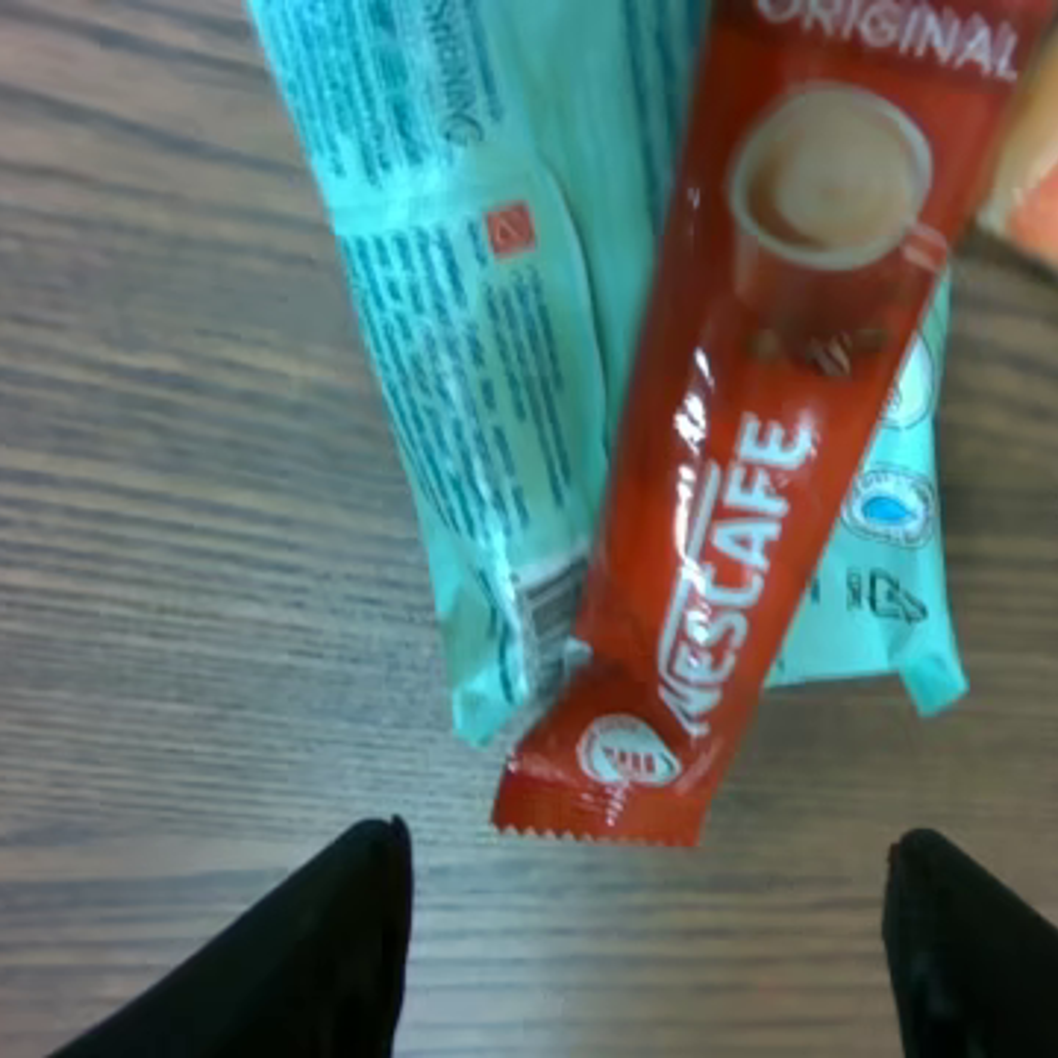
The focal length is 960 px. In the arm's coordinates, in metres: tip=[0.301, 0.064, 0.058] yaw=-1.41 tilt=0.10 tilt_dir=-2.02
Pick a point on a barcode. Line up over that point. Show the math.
Barcode: pixel (551, 592)
Where the gripper would land: (633, 658)
Gap right in the image ≈ -0.011 m
Gap up in the image ≈ 0.006 m
Image right, in the arm's axes = (cos(yaw), sin(yaw)) = (cos(-1.41), sin(-1.41)) = (0.160, -0.987)
Image up, in the arm's axes = (-sin(yaw), cos(yaw)) = (0.987, 0.160)
Move = gap right × image right + gap up × image up = -0.011 × (0.160, -0.987) + 0.006 × (0.987, 0.160) = (0.004, 0.012) m
Goal = tip + move = (0.301, 0.064) + (0.004, 0.012) = (0.305, 0.076) m
Length of the move = √(0.004² + 0.012²) = 0.013 m
Already lined up (within 0.02 m)? 0.013 < 0.02, so yes
